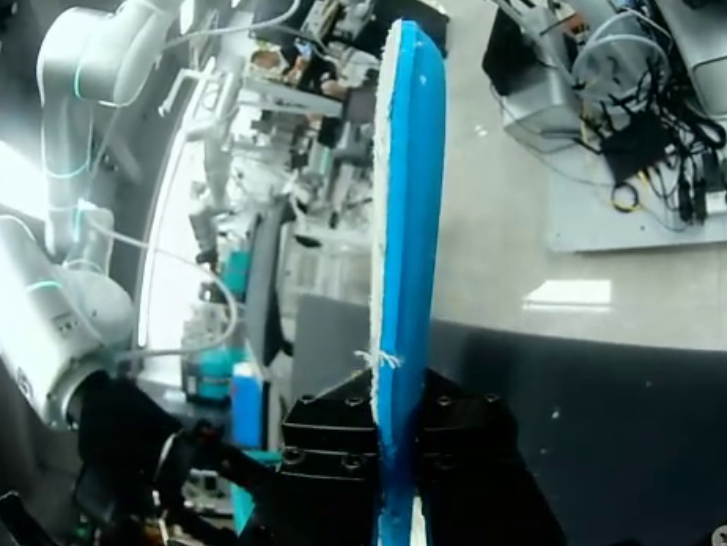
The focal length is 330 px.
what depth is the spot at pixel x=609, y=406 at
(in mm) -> 139 mm
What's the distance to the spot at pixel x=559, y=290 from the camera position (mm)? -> 893 mm
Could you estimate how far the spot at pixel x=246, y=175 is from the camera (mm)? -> 3859 mm
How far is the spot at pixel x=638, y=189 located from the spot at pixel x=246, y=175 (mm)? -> 4032 mm
